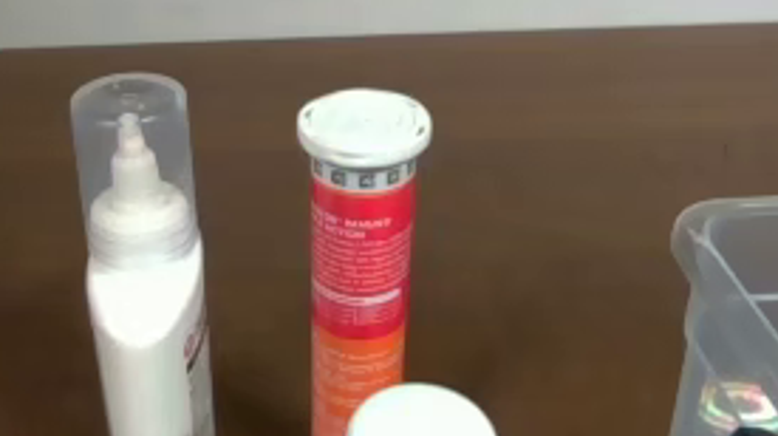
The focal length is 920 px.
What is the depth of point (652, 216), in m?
0.438
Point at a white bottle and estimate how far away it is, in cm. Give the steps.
Position in the image: (145, 270)
Opposite edges: (93, 319), (203, 310)
Apparent size = √((203 - 93)² + (319 - 310)²) = 110 px
Physical size ≈ 2.9 cm
Depth = focal length × physical size / apparent size = 920 × 2.9 / 110 = 24.3 cm
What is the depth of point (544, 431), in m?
0.324
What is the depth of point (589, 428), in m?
0.325
